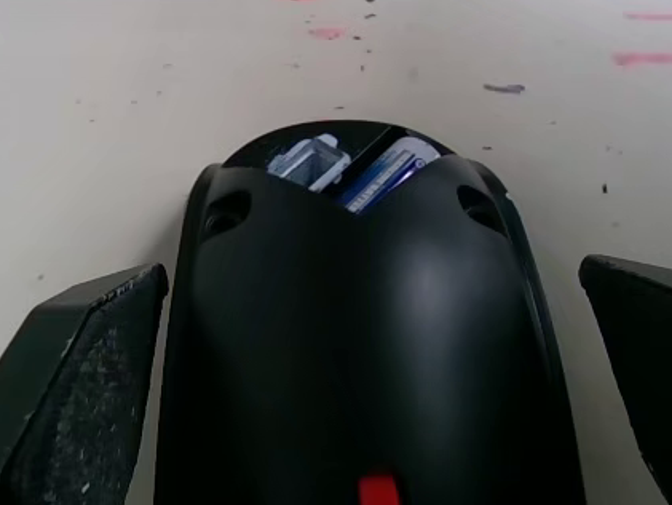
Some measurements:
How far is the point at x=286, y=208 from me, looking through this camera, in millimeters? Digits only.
102

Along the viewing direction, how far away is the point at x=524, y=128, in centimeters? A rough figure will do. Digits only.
14

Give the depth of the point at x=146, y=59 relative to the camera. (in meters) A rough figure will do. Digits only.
0.15

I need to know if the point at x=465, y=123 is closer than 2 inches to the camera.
No.

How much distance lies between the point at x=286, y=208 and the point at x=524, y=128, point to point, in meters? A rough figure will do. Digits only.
0.07

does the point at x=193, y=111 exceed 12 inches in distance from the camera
No.

